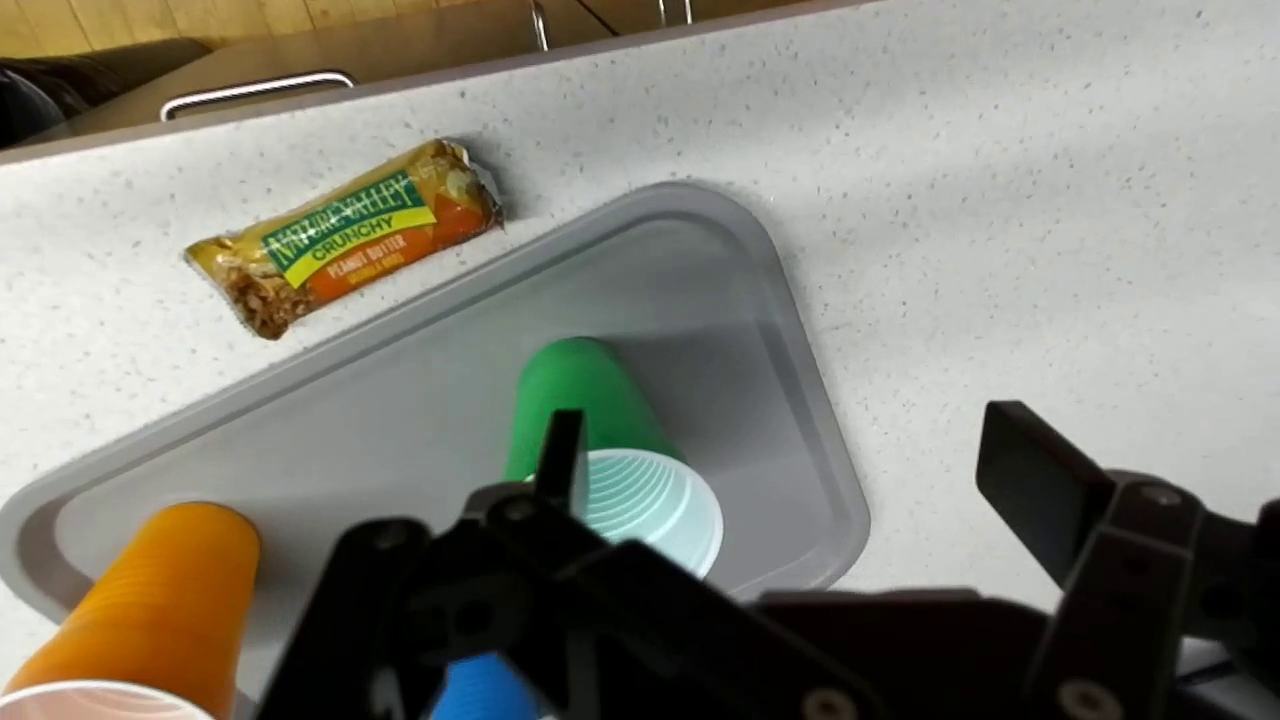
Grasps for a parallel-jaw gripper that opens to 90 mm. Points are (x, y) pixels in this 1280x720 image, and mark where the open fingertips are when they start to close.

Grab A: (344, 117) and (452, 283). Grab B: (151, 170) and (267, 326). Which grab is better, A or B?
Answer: A

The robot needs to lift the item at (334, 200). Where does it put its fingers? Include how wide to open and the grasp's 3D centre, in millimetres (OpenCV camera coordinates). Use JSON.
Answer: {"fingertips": [[310, 166], [392, 288]], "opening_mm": 62, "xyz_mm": [-127, -53, 317]}

